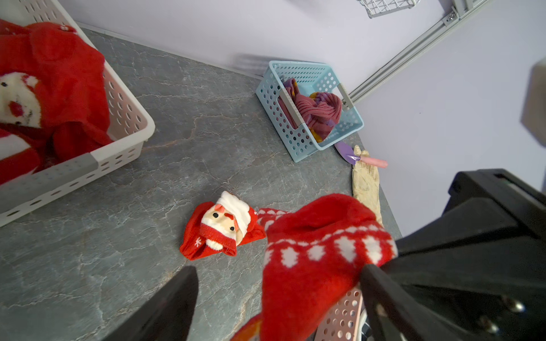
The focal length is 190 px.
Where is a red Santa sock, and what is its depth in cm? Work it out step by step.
Location: (222, 226)
Endpoints: (202, 203), (231, 255)
Apparent span = √((231 - 202)² + (255 - 203)²) = 60 px
Real span ≈ 8.2 cm
Depth = focal length · real span / apparent span = 190 · 8.2 / 60 = 26.0 cm
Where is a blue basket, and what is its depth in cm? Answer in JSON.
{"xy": [315, 77], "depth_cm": 60.8}
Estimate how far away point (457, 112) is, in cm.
57.3
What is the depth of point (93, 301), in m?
0.196
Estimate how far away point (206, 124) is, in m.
0.351
